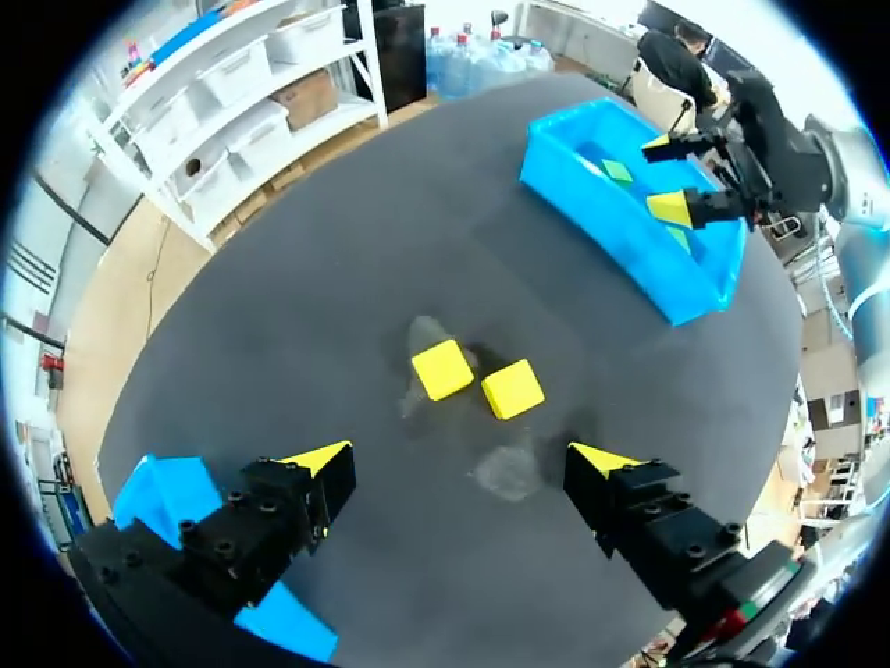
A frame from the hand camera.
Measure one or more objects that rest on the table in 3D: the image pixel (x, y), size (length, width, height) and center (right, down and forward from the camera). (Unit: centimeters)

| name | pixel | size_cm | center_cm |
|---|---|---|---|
| yellow cube | [511, 391] | [3.4, 3.0, 3.0] | [4.4, 4.0, 19.5] |

